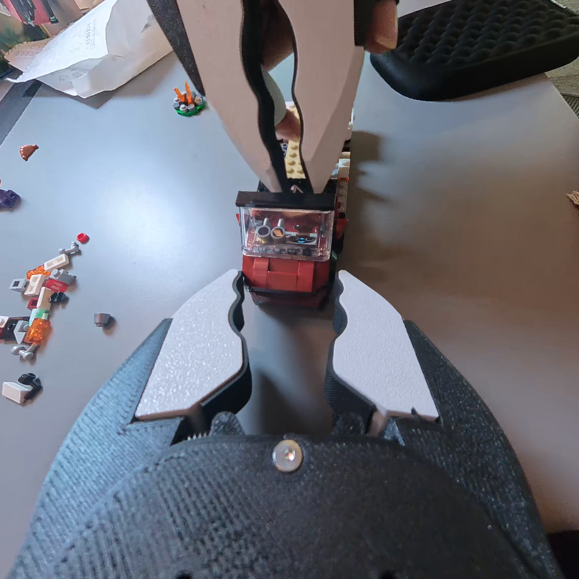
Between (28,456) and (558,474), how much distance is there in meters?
0.275

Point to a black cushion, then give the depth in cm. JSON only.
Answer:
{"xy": [485, 40], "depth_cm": 21.9}

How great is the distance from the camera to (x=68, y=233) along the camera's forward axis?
0.207 metres

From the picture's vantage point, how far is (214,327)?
8.7 centimetres

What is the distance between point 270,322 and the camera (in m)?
0.157

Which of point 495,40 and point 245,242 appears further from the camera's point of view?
point 495,40

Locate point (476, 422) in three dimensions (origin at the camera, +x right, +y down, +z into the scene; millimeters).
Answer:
(46, 33, 60)

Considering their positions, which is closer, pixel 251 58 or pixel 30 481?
pixel 251 58

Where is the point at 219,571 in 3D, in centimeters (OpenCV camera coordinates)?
(-1.1, 4.3, 3.7)

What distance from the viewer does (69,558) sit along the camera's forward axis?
0.038 m

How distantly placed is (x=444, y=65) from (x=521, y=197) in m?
0.139

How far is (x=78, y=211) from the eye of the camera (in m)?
0.217

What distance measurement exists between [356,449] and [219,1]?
0.150m

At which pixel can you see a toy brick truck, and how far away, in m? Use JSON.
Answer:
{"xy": [285, 238], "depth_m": 0.126}

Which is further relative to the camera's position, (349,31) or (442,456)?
(349,31)

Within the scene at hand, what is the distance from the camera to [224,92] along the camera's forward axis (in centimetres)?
10.5

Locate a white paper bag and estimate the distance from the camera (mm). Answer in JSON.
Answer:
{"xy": [94, 47], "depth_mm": 260}

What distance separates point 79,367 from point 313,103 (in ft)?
0.661

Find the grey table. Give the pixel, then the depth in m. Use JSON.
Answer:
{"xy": [150, 194], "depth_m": 0.217}

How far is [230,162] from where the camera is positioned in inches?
8.74

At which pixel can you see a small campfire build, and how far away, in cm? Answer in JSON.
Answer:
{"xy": [188, 103], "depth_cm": 25.8}

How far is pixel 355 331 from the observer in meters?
0.087
